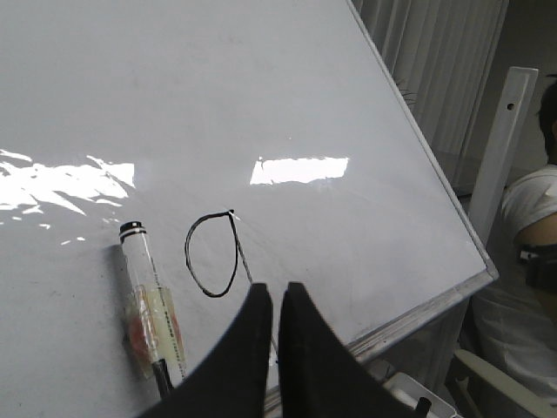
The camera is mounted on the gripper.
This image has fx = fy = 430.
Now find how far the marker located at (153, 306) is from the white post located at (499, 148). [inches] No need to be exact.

The distance is about 24 in.

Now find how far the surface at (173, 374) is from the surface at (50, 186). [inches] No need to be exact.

The distance is about 5 in.

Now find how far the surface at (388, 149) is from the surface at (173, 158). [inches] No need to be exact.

The distance is about 14 in.

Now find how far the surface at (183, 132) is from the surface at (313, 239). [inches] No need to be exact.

The distance is about 6 in.

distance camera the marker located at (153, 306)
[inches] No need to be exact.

9 in or so.

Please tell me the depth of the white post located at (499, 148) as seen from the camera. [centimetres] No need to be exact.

Looks like 66 cm.

